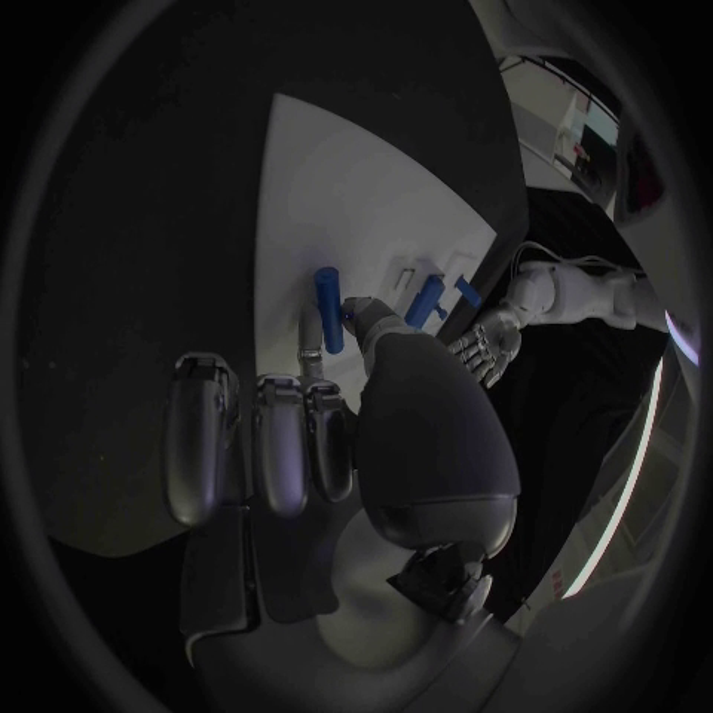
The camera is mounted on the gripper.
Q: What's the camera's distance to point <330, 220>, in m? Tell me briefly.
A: Point <330, 220> sits 0.108 m from the camera.
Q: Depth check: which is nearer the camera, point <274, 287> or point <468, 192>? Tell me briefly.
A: The nearer to the camera, of point <274, 287> and point <468, 192>, is point <274, 287>.
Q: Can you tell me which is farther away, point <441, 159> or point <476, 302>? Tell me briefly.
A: Of the two, point <441, 159> and point <476, 302>, the farther is point <476, 302>.
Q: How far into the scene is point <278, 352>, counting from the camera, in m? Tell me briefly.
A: The range from the camera to point <278, 352> is 0.150 m.
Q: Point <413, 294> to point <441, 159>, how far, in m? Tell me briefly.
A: The direct distance between point <413, 294> and point <441, 159> works out to 0.123 m.
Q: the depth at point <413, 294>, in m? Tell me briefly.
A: Point <413, 294> sits 0.224 m from the camera.
